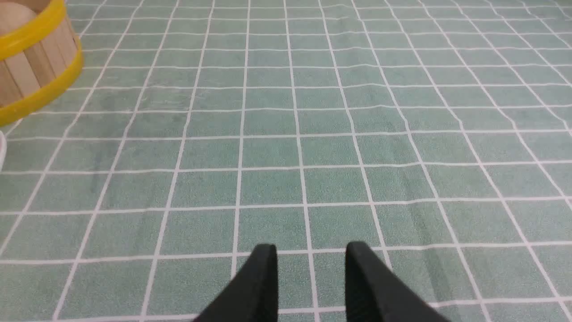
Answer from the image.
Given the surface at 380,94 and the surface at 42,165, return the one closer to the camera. surface at 42,165
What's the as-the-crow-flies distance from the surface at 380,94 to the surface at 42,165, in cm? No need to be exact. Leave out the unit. 30
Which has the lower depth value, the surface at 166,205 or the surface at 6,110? surface at 166,205
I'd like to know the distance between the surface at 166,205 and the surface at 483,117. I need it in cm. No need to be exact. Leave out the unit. 28
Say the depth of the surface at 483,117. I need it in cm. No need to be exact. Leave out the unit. 37
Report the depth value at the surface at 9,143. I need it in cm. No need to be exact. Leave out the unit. 33
